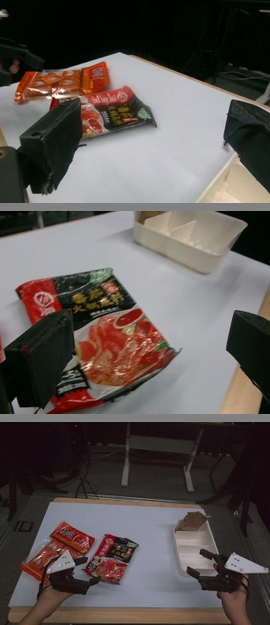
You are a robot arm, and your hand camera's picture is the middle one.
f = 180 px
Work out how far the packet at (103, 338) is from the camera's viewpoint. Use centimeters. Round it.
Approx. 22 cm.
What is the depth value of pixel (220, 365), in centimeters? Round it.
Approx. 25 cm.
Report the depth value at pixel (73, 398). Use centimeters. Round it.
Approx. 16 cm.
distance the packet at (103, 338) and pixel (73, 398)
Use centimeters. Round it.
Approx. 8 cm.
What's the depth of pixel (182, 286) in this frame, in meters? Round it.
Approx. 0.36 m.
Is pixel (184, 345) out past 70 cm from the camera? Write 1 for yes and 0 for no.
0
